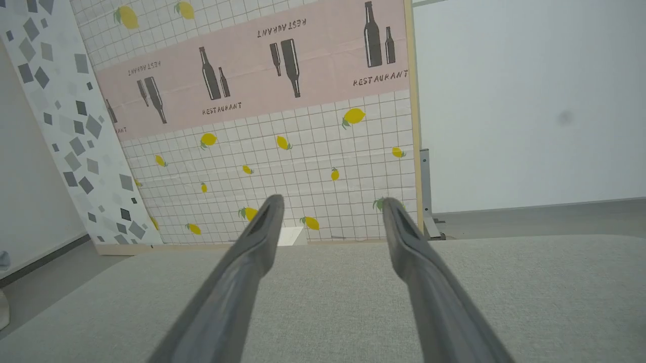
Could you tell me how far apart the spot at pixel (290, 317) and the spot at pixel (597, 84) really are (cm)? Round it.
around 122 cm
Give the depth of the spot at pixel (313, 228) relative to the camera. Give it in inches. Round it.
around 41 in
